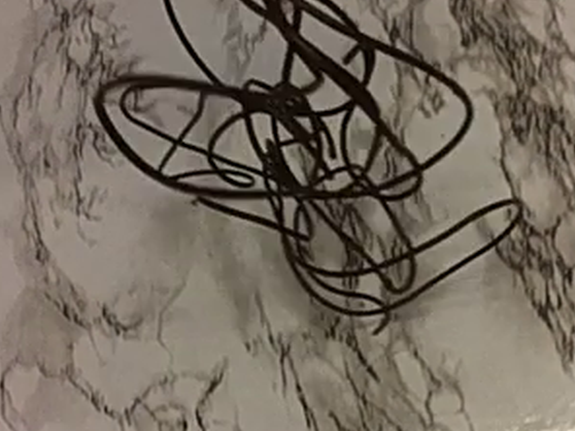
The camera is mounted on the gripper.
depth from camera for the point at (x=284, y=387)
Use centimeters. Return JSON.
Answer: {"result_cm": 25.0}
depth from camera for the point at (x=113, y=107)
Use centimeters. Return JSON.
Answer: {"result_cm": 30.8}
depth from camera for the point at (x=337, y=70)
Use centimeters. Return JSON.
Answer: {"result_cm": 29.7}
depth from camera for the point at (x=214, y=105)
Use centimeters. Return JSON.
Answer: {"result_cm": 30.0}
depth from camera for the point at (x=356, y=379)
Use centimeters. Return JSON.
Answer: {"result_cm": 24.7}
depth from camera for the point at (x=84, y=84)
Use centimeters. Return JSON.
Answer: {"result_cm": 31.6}
